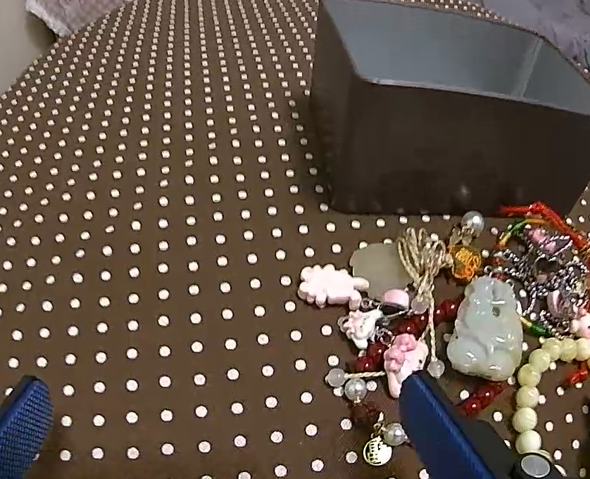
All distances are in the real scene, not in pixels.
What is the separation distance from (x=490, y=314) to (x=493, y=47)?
0.546 feet

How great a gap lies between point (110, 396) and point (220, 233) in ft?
0.260

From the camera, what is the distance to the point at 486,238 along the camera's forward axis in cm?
19.2

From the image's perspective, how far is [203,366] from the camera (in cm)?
14.0

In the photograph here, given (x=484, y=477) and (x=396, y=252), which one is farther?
(x=396, y=252)

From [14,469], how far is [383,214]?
0.559 ft

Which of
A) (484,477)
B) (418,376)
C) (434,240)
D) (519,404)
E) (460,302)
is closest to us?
(484,477)

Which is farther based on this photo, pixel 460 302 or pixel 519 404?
pixel 460 302

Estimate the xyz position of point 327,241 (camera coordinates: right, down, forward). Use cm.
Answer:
(1.4, 0.1, 18.1)

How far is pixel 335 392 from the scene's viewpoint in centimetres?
14.0

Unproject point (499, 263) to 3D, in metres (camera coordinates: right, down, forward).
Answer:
(0.089, 0.009, 0.174)

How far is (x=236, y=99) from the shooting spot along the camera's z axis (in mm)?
242

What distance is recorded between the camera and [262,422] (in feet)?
0.428

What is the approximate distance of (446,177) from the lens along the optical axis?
0.585ft

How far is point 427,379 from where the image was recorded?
105 mm

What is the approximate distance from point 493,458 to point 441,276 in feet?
0.356

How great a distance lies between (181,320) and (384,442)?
8.3 cm

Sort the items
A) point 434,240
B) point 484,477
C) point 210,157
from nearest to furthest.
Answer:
1. point 484,477
2. point 434,240
3. point 210,157

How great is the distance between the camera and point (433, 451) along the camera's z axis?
9.0 cm

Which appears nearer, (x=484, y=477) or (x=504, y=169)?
(x=484, y=477)

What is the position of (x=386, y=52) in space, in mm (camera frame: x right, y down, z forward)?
(54, -105, 227)

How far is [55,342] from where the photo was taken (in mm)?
137

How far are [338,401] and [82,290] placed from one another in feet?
0.340
